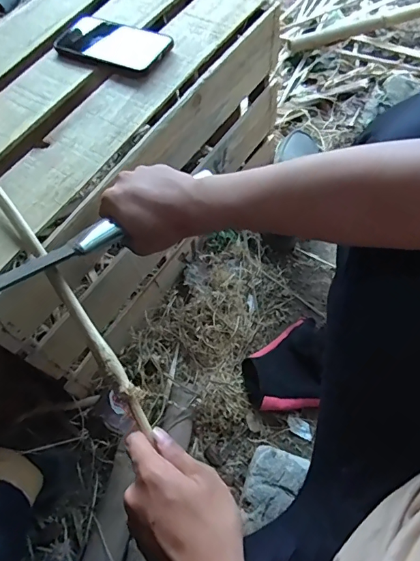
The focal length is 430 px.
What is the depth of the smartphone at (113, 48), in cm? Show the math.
Opposite edges: (62, 33), (162, 58)
Actual span across the view ≈ 13.9 cm
Span in pixels = √((162 - 62)² + (58 - 33)²) = 103 px
Distance = focal length × actual span / span in pixels = 430 × 13.9 / 103 = 58.0 cm
